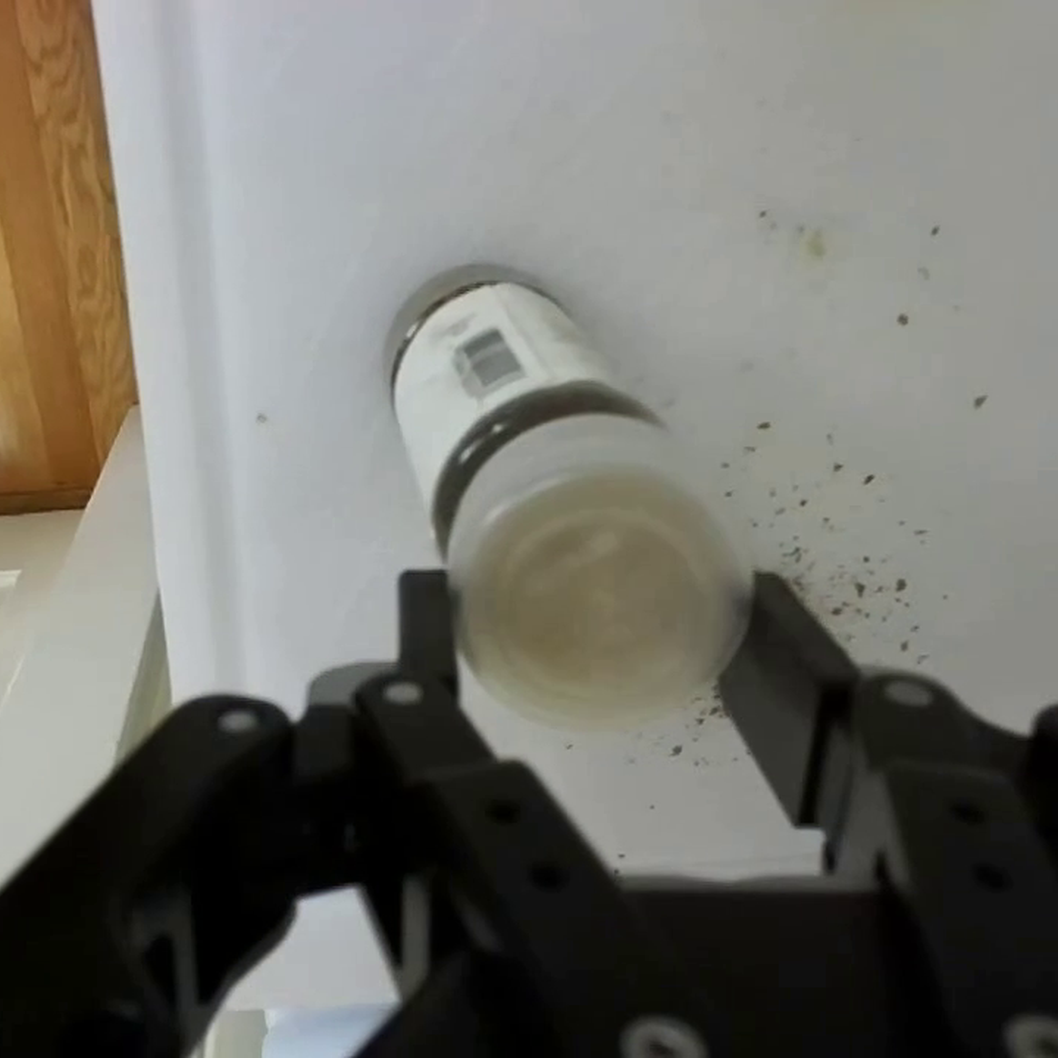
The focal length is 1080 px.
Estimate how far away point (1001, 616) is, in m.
0.305
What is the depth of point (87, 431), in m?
1.296
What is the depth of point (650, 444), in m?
0.163
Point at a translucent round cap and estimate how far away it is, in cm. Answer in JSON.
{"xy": [597, 570], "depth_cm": 15.9}
